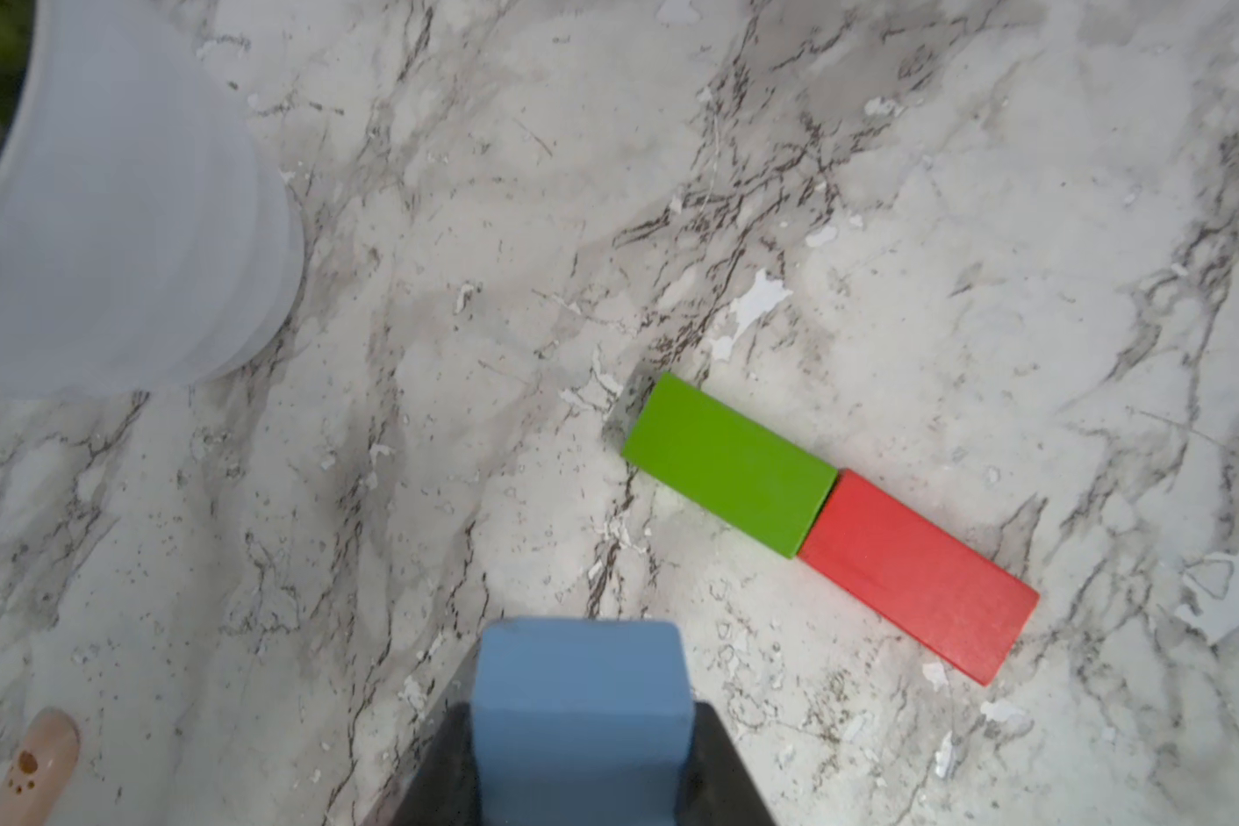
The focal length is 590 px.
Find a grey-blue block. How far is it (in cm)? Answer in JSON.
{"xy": [603, 750], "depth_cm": 7.2}
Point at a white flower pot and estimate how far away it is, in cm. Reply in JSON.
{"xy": [130, 241], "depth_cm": 14.4}
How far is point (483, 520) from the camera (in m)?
0.21
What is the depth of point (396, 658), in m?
0.21
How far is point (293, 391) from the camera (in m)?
0.23
